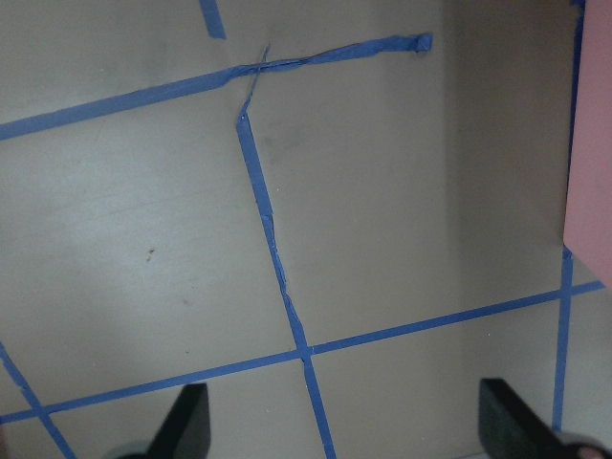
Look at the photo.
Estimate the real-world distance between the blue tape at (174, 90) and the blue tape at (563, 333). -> Looks like 388 mm.
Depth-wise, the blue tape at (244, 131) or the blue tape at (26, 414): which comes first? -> Pretty sure it's the blue tape at (244, 131).
